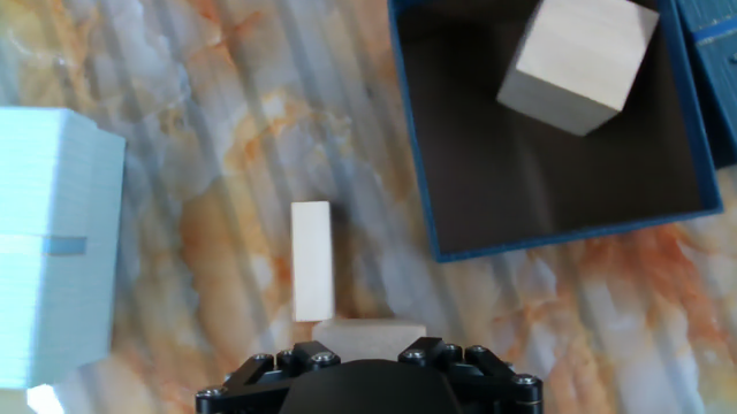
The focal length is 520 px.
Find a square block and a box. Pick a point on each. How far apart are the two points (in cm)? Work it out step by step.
Square block: pixel (574, 67), depth ≈ 27.9 cm
Box: pixel (527, 185), depth ≈ 33.4 cm
Offset in the image plane ≈ 6.1 cm
Depth offset = 33.4 - 27.9 = 5.5 cm
Total distance = √(offset in the image plane² + depth offset²) = √(6.1² + 5.5²) = 8.2 cm
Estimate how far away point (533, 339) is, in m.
0.330
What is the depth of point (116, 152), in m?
0.342
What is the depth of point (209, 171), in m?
0.349
